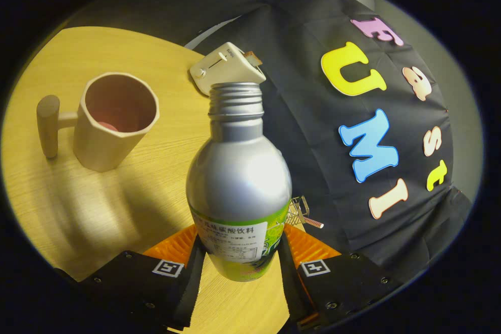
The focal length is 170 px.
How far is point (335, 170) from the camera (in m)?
0.668
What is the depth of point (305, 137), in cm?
68.2
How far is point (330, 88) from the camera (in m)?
0.592
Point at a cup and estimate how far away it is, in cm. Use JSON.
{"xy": [115, 118], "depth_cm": 17.0}
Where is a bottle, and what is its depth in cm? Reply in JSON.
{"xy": [238, 180], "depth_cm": 7.5}
